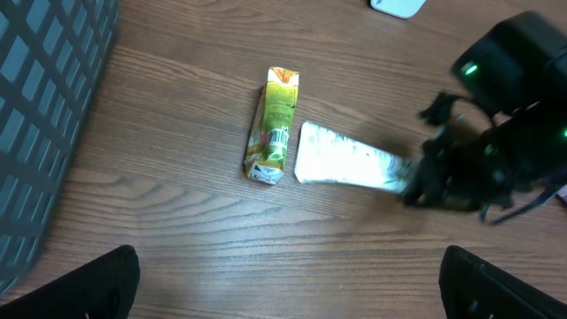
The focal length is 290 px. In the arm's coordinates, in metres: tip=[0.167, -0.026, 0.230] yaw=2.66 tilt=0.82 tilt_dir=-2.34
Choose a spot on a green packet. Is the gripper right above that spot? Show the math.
Green packet: pixel (264, 159)
Going straight down, the gripper lands at: (218, 257)
Gap right in the picture ≈ 0.035 m
Gap up in the picture ≈ 0.099 m
Picture right, in the arm's axes = (cos(yaw), sin(yaw)) = (cos(2.66), sin(2.66)) = (-0.886, 0.463)
Picture up, in the arm's axes = (-sin(yaw), cos(yaw)) = (-0.463, -0.886)
Move = gap right × picture right + gap up × picture up = 0.035 × (-0.886, 0.463) + 0.099 × (-0.463, -0.886) = (-0.077, -0.072) m
New position = tip + move = (0.167, -0.026) + (-0.077, -0.072) = (0.090, -0.098) m
Length of the move = √((-0.077)² + (-0.072)²) = 0.105 m
Lined up (within 0.02 m)? 0.105 ≥ 0.02, so no
